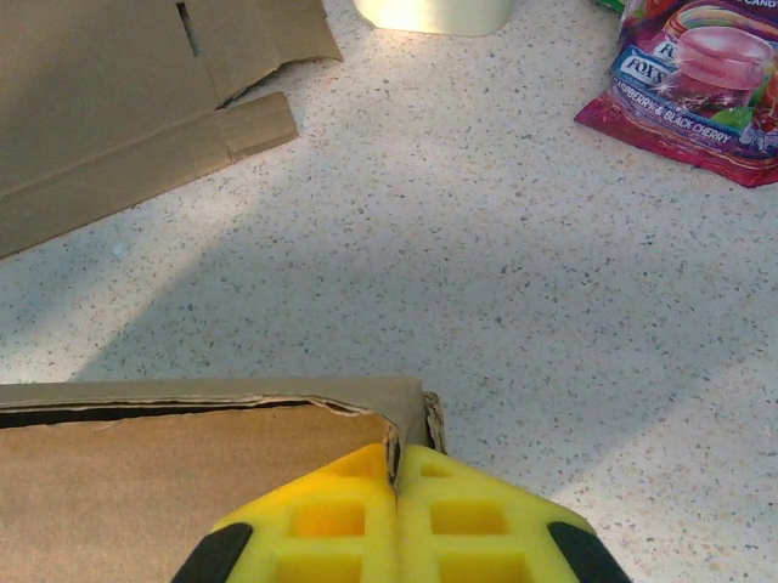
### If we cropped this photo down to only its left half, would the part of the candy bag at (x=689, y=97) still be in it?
No

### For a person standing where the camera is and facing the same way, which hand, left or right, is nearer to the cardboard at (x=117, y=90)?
Left

